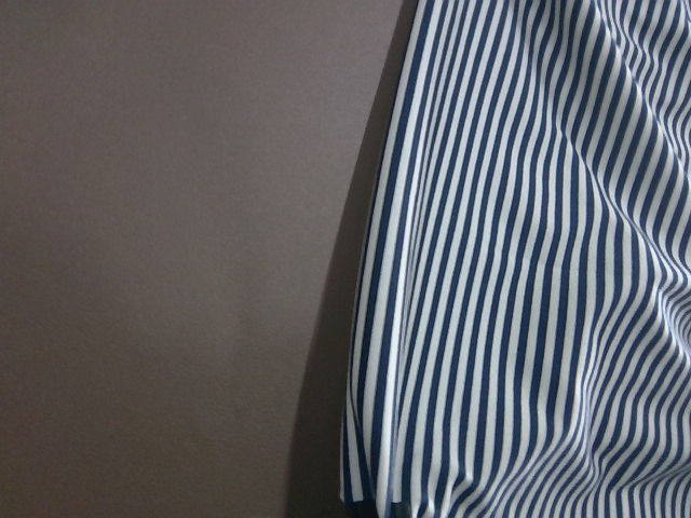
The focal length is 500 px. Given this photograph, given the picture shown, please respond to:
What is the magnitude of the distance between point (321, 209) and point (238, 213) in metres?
0.029

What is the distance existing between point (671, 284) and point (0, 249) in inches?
9.56

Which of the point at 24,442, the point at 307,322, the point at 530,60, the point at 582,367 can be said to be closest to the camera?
the point at 24,442

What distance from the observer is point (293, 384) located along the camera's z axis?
0.164 m

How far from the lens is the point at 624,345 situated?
0.203m

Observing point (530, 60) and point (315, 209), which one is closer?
point (315, 209)

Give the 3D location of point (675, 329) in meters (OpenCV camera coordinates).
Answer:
(0.139, 0.029, 0.212)

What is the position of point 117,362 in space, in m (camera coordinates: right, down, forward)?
(-0.066, 0.029, 0.145)

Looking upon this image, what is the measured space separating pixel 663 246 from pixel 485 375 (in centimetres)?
10.6

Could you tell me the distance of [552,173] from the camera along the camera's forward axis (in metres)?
0.209

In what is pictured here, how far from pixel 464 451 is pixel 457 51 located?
15.3 centimetres

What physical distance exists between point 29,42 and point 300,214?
0.094 m

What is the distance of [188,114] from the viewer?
0.529 feet

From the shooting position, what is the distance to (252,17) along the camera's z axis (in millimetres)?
174

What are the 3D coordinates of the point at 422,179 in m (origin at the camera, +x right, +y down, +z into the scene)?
(0.028, -0.030, 0.185)

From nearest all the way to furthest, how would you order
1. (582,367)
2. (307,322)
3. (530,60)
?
(307,322) → (582,367) → (530,60)

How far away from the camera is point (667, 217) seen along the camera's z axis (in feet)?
0.726

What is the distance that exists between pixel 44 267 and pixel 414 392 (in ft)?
0.395

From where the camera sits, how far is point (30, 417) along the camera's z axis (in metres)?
0.135

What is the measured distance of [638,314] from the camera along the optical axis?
0.201 meters

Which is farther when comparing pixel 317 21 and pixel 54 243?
pixel 317 21

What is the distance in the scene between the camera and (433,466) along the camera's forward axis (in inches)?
6.50

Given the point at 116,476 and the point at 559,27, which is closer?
the point at 116,476
